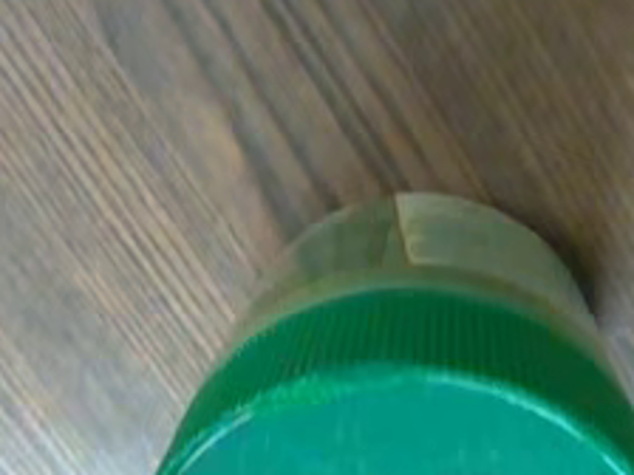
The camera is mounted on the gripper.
Measured from the camera, the spot at column 519, row 111 is 7 in away.
The distance between the camera and the spot at column 525, row 52 comes out to 6 in.
In this image, the depth of the spot at column 21, row 173 is roughly 7 in.
